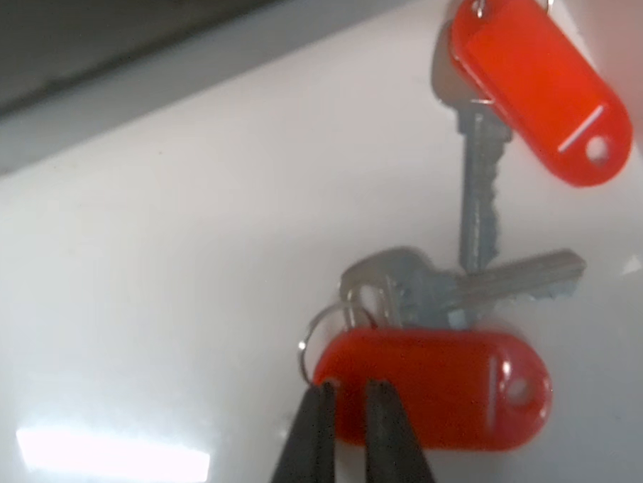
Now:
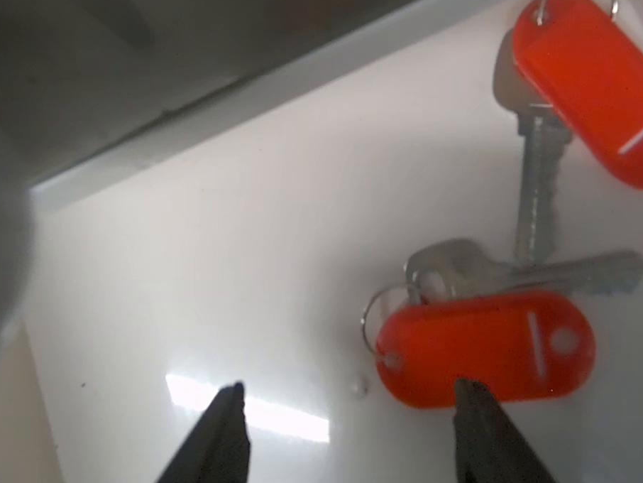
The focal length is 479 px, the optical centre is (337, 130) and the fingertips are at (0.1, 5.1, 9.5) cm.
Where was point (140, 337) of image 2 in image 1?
out of view
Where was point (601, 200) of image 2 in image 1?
[540, 199]
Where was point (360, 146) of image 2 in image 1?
[285, 147]
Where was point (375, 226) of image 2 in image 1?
[303, 237]
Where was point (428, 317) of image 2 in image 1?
[371, 344]
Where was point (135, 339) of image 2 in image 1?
out of view
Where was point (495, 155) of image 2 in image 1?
[434, 157]
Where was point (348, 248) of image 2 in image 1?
[272, 263]
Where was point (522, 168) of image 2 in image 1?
[463, 168]
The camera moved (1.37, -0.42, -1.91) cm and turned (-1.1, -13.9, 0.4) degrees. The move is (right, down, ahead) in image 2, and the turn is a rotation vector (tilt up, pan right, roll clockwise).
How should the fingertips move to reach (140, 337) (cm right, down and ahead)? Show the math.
Match in image 1: out of view, so can't triangulate
Depth ≈ 15.5 cm
Right of the camera ≈ -6.4 cm
Down from the camera ≈ 6.2 cm
Offset = (right, down, depth) − fingertips = (-6.4, 6.2, 15.5) − (0.1, 5.1, 9.5) = (-6.5, 1.1, 6.0) cm
Would the fingertips close on that exact spot? no
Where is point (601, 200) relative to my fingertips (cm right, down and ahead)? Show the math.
Match in image 1: (540, 199)
Lens distortion: small
With the camera's turn undone = (540, 199) rotated by (1.1, 13.9, -0.4) degrees = (696, 197)
Shift in x = 696 − 601 = 95 px
Pixels from centre = 696 − 337 = 359 px
Depth = (focal length × move right − pixels from centre × move ahead) / shift = (479 × 1.37 − 359 × (-1.91)) / 95 = (656.23 − (-685.69)) / 95 = 1341.92 / 95 = 14.1 cm
Right of the camera ≈ 7.7 cm
Down from the camera ≈ 1.9 cm
Offset = (right, down, depth) − fingertips = (7.7, 1.9, 14.1) − (0.1, 5.1, 9.5) = (7.6, -3.2, 4.6) cm
Would the fingertips close on that exact spot? no
